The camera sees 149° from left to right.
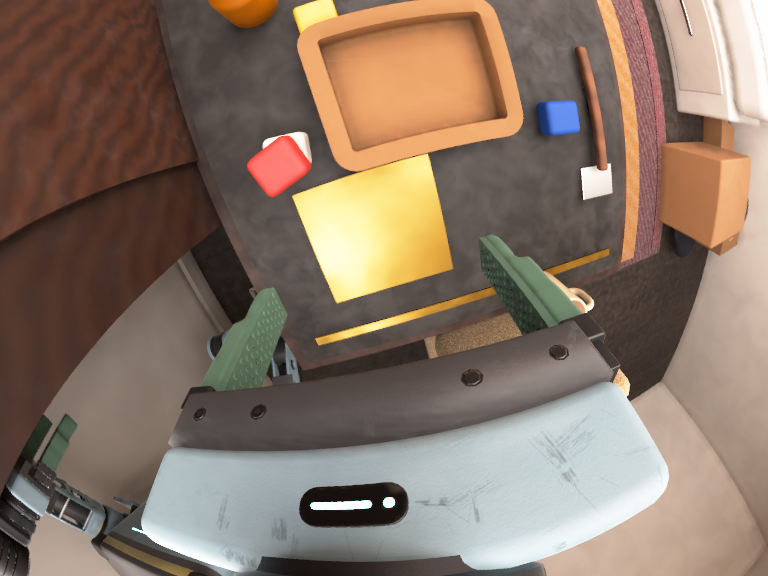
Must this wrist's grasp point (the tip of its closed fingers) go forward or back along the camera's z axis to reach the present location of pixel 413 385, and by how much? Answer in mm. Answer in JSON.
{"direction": "back", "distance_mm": 93}

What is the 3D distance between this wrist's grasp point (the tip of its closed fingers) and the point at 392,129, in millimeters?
254

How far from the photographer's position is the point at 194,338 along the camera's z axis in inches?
42.12

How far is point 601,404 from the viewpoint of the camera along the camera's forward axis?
4.1cm

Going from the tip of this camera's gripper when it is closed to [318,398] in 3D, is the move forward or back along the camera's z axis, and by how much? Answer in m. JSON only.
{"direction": "back", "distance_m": 0.090}

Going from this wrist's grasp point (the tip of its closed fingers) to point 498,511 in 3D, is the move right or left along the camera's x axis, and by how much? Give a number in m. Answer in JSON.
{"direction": "right", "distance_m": 0.021}

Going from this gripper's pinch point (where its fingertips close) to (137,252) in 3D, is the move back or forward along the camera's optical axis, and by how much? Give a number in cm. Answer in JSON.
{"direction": "forward", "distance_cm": 4.9}

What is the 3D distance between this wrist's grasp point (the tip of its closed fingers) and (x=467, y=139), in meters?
0.251

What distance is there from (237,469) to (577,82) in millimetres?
529

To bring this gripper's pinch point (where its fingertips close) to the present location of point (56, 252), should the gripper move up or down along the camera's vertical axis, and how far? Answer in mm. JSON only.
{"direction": "up", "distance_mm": 20}

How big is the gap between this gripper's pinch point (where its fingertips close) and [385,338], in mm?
342

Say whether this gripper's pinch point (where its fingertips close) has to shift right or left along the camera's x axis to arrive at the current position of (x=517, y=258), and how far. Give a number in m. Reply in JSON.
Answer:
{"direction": "right", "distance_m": 0.060}

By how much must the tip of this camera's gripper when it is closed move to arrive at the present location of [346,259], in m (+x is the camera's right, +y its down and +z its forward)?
(-0.048, -0.034, 0.248)

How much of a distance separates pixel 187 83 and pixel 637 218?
2.009 metres

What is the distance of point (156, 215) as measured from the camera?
0.235 m

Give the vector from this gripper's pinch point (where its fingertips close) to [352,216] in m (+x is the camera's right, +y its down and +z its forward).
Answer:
(-0.037, -0.088, 0.219)

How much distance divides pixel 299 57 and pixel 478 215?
0.320 meters

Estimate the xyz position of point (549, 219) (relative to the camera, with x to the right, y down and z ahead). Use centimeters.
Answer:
(26.0, -10.8, 40.1)

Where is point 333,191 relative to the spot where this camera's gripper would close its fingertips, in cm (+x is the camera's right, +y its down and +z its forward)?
(-6.0, -11.7, 20.0)

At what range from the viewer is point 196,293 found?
1.148 meters
